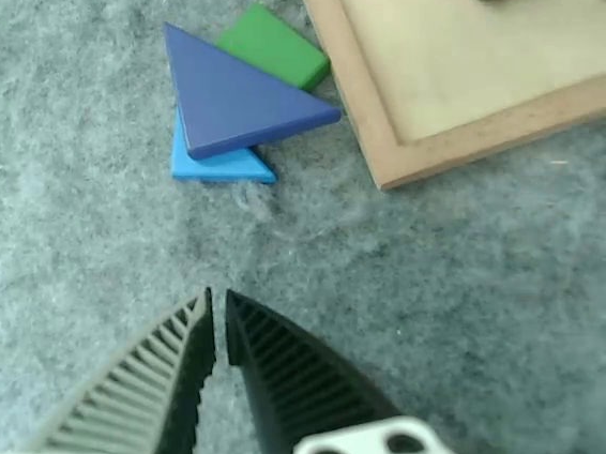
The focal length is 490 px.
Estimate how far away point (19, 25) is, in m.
0.19
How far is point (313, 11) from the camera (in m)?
0.16
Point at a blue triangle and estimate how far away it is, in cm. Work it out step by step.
Pixel: (236, 106)
Endpoints: (208, 157), (254, 67)
Span in pixels = sqrt((254 - 208)**2 + (157 - 67)**2) = 101 px
Physical span ~ 3.0 cm
Distance = focal length * physical span / span in pixels = 490 * 3.0 / 101 = 14.6 cm
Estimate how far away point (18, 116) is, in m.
0.18
